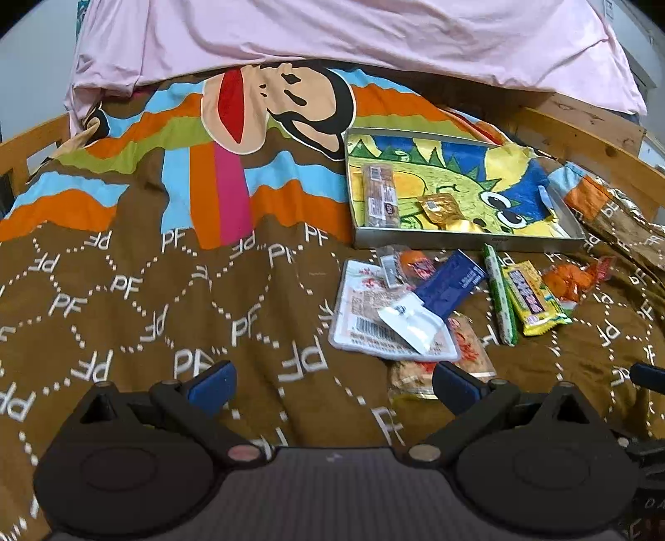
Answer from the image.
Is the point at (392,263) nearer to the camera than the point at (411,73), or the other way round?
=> point at (392,263)
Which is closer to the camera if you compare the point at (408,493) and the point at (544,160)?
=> point at (408,493)
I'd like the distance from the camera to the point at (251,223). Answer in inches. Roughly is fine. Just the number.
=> 13
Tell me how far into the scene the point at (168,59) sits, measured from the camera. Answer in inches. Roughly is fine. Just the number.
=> 19
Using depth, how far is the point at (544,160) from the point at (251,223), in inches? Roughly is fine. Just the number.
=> 22
